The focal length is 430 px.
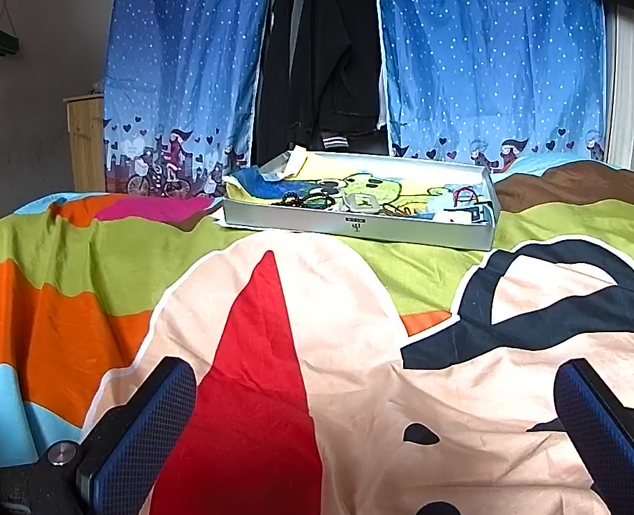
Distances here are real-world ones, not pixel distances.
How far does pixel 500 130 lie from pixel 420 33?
1.198 feet

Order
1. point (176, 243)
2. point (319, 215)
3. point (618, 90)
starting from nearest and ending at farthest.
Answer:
point (319, 215) < point (176, 243) < point (618, 90)

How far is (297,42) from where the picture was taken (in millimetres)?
1163

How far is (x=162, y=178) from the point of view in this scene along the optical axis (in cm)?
140.6

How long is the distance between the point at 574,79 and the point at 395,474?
1145mm

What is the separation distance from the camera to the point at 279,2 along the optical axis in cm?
114.3

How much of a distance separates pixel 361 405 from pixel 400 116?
38.26 inches

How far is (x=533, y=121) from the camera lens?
103.5 centimetres

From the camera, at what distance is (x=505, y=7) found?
98.2cm

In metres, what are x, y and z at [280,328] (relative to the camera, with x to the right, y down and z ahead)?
(-0.040, 0.075, 0.449)

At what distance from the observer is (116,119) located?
1.351m

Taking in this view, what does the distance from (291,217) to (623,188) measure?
54.4 cm

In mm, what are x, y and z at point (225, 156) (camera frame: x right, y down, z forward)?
(-285, -304, 1274)

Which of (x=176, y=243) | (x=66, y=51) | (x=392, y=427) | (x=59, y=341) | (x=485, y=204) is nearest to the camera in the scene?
(x=392, y=427)

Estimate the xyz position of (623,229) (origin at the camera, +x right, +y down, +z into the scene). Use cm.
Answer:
(41.1, -3.5, 47.3)

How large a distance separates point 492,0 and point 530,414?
1.136 m

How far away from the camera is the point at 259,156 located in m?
1.322

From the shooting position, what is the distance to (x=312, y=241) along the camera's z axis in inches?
20.65

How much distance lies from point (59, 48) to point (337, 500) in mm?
2860

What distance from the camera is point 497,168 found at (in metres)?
1.123

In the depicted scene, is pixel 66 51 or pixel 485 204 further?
pixel 66 51

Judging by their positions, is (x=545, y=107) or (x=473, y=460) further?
(x=545, y=107)

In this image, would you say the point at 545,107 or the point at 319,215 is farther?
the point at 545,107
